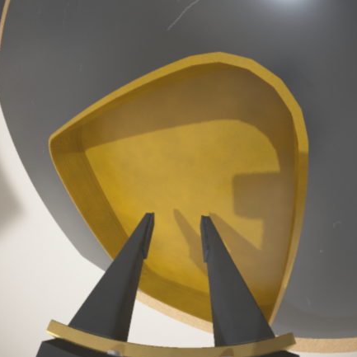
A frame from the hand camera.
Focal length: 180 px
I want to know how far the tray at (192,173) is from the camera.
13.2 cm
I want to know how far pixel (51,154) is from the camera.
16.1 cm
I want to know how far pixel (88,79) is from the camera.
14.1 cm
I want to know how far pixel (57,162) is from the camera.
17.0 cm
